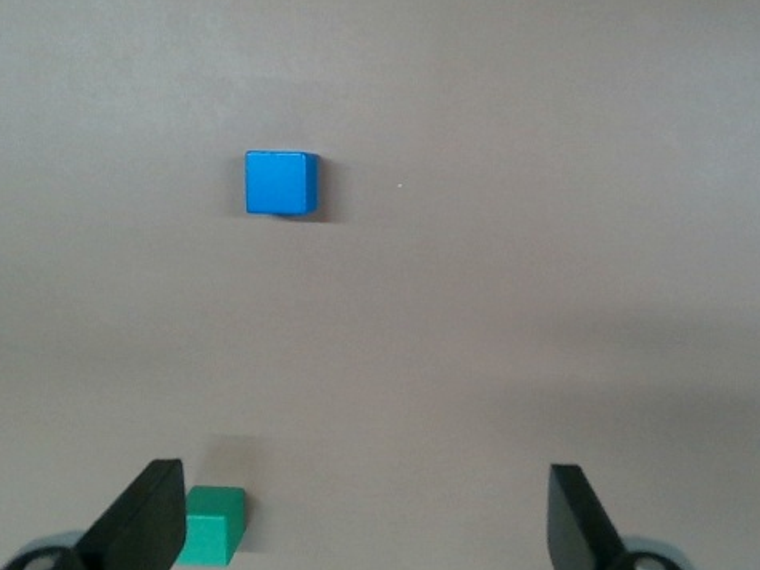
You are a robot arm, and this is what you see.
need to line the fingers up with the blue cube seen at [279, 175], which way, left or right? left
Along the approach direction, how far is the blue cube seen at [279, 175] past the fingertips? roughly 34.3cm
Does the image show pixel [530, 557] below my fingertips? yes
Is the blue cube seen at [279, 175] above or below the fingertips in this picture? above
